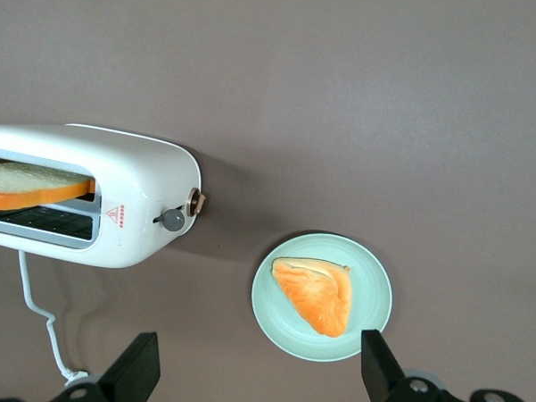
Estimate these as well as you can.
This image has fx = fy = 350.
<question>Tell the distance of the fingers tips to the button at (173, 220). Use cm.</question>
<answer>~22.8 cm</answer>
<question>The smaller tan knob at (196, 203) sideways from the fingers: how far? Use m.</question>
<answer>0.107 m to the left</answer>
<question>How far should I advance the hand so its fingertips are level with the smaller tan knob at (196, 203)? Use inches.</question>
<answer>~11.9 in</answer>
